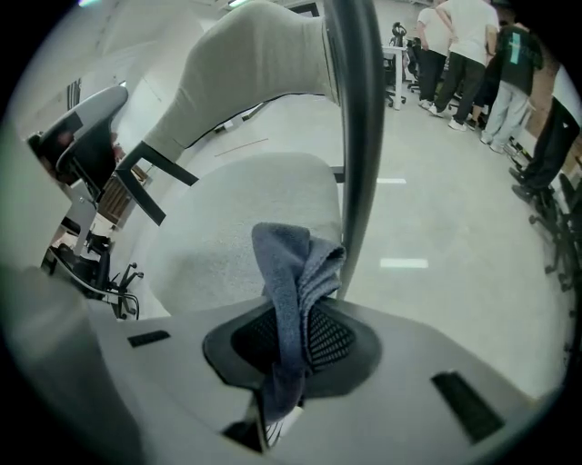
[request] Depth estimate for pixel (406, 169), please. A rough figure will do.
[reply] 75 cm
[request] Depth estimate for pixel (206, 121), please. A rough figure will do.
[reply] 29 cm
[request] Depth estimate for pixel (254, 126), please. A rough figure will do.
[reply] 187 cm
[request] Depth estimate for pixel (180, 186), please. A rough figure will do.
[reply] 156 cm
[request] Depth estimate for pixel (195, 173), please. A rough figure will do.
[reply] 161 cm
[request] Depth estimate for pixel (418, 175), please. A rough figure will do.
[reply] 70 cm
